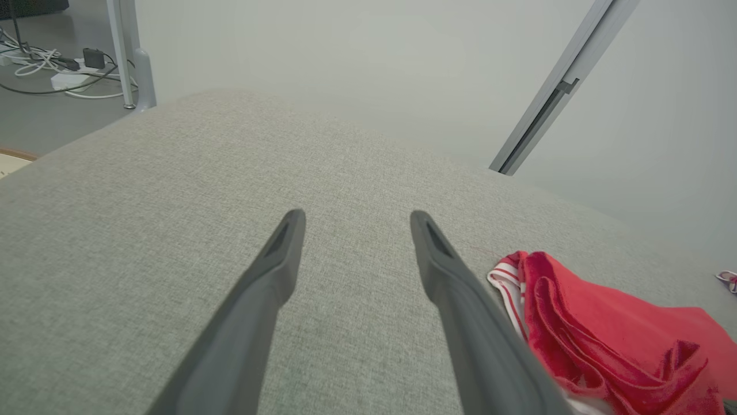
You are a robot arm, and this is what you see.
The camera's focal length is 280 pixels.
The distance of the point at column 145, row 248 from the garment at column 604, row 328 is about 308 millimetres.
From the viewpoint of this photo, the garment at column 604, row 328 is 180 millimetres away.
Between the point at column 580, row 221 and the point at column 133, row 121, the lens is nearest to the point at column 133, row 121.
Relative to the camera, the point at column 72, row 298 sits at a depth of 148 millimetres.
